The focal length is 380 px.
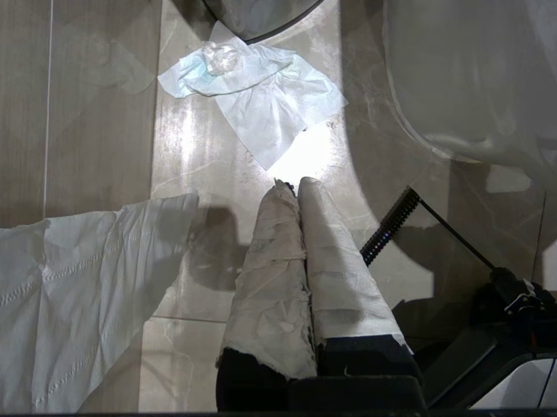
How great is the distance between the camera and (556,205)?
621 millimetres

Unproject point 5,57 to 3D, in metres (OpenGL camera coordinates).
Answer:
(-0.186, 0.103, -0.248)

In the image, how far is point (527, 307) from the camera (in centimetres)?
44.2

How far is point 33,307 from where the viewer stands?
135 mm

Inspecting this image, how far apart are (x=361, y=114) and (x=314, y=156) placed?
0.10 metres

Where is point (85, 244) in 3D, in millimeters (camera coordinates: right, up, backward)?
(-90, -17, -169)

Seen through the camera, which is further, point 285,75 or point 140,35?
point 285,75

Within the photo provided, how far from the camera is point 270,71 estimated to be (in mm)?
566

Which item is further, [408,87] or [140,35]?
[408,87]

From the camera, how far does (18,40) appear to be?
0.26 metres

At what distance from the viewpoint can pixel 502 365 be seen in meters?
0.36

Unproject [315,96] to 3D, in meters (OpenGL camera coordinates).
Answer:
(0.054, 0.170, -0.581)

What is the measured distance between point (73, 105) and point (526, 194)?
647 mm

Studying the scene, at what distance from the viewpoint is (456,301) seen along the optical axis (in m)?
0.62

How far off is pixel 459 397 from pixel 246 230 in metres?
0.35

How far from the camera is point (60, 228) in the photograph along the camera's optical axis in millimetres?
147

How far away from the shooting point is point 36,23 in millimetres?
277

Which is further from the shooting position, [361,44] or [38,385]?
[361,44]

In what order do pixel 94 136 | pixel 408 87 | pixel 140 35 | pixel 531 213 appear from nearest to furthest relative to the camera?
pixel 94 136 < pixel 140 35 < pixel 408 87 < pixel 531 213

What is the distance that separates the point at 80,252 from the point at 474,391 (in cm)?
37.4

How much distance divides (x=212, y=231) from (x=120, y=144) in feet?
0.64

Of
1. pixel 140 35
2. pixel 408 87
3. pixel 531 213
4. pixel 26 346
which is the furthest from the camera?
pixel 531 213

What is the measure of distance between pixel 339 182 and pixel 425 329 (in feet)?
0.92
